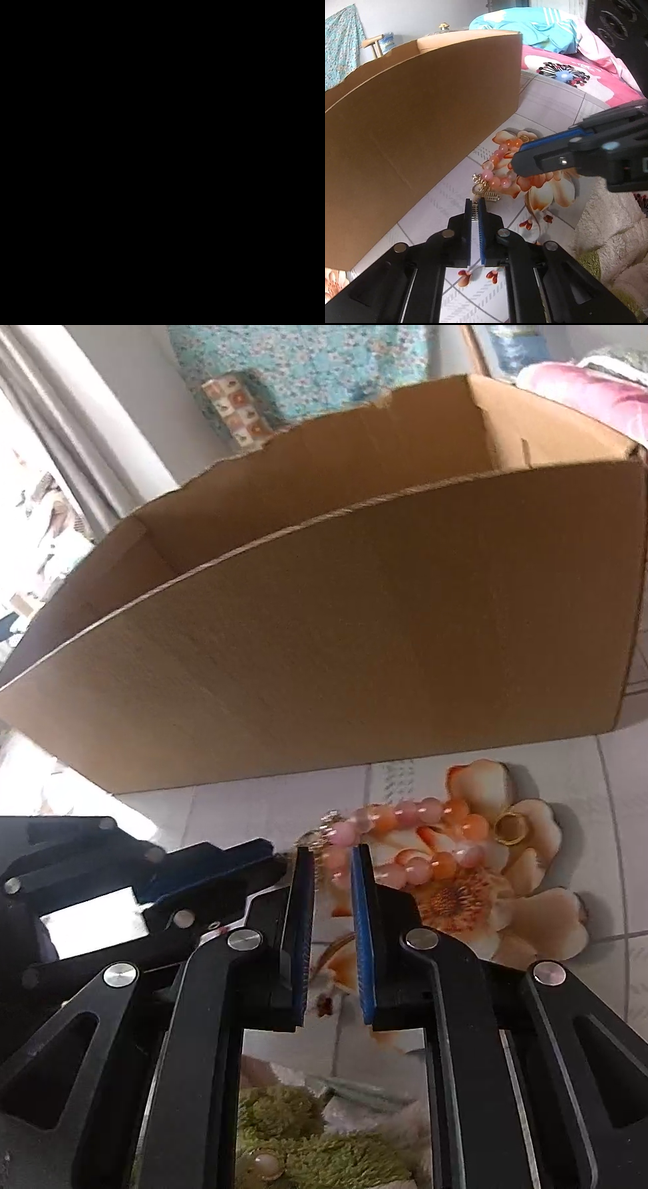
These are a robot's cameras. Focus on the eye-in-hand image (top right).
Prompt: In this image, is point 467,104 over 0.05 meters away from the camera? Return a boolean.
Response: true

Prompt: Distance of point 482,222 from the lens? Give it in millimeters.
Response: About 87 millimeters from the camera.

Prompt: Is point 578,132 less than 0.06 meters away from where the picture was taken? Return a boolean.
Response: false

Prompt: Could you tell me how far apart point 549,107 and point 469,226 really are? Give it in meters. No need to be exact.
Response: approx 0.20 meters

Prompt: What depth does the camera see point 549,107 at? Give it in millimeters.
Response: 206 millimeters, roughly.

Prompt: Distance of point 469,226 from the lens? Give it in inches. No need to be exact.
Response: About 3 inches from the camera.

